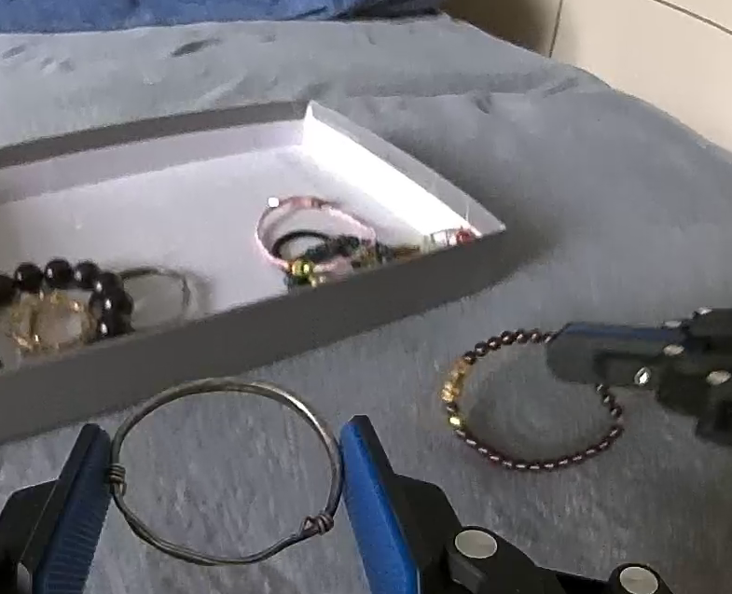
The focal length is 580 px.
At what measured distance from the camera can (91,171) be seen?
0.317 m

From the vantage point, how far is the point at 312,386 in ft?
0.744

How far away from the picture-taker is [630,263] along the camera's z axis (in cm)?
36.9

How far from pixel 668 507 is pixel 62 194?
1.172 feet

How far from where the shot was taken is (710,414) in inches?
5.92

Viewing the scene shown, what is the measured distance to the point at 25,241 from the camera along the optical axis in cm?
26.4

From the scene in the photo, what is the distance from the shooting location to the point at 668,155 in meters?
0.602

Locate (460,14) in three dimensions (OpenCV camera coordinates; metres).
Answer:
(0.363, -0.943, 1.779)

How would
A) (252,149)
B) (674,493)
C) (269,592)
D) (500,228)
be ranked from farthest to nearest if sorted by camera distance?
(252,149)
(500,228)
(674,493)
(269,592)

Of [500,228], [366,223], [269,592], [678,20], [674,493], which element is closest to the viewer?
[269,592]

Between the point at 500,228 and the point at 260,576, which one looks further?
the point at 500,228

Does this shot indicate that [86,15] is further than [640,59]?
No

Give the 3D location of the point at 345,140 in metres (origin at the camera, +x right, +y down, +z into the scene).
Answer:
(-0.011, -0.106, 0.382)

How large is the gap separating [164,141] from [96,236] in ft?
0.303

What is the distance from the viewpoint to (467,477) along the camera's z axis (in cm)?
20.4

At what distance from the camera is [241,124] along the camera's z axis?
37.1 centimetres

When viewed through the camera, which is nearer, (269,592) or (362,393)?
(269,592)

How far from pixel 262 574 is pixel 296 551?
1.4cm

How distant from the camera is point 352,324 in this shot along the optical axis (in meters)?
0.251

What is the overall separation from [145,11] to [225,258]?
0.770 metres

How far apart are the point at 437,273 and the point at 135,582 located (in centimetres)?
18.5

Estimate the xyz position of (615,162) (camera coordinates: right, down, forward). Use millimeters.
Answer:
(259, -131, 535)

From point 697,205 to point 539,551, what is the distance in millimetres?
452
